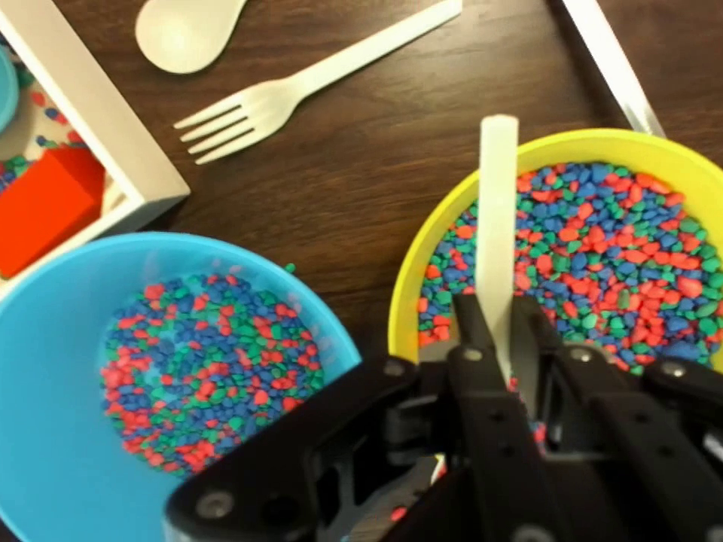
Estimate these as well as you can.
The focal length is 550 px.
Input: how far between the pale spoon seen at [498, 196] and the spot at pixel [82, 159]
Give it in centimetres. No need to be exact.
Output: 20 centimetres
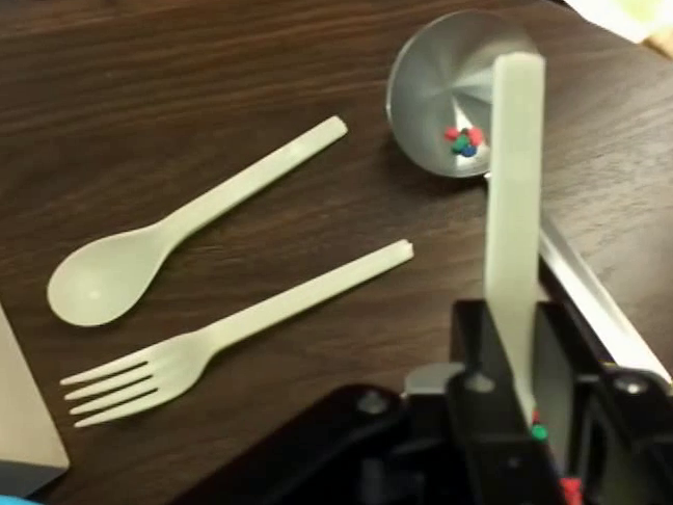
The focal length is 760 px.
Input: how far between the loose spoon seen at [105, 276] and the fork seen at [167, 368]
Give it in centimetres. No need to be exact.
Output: 5 centimetres
